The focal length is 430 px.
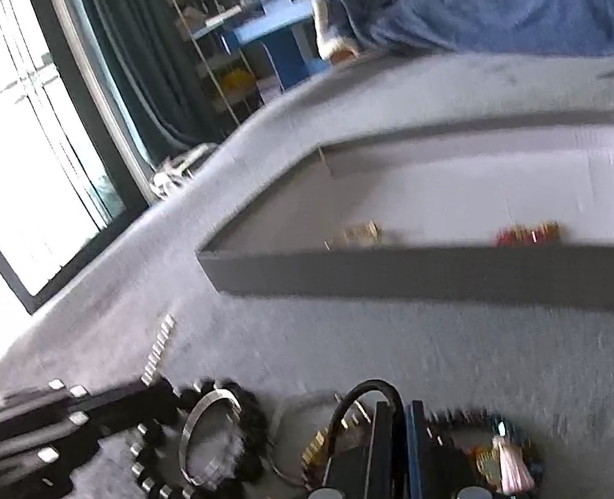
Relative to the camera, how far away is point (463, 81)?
62.0cm

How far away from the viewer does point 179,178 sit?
170.8cm

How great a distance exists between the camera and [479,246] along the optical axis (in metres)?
0.177

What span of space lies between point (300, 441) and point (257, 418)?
25 millimetres

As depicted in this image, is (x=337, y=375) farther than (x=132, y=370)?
No

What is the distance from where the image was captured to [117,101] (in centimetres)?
187.2

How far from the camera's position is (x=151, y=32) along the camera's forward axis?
1871 millimetres

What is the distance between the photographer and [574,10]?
2.196 ft

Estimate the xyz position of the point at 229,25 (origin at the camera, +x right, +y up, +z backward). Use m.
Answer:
(-0.370, 0.964, -1.647)

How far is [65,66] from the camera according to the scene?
5.905 ft

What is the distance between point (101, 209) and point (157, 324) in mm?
2029

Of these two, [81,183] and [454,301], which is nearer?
[454,301]

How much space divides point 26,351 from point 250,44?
5.540 feet

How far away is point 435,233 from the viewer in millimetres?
268

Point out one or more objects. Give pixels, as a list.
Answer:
- metal bangle (206, 424)
- dark bracelet (367, 394)
- black bead bracelet (202, 459)

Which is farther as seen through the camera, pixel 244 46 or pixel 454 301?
pixel 244 46

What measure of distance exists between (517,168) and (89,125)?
2182 millimetres

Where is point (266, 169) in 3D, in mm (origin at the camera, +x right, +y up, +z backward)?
(-54, 104, -553)
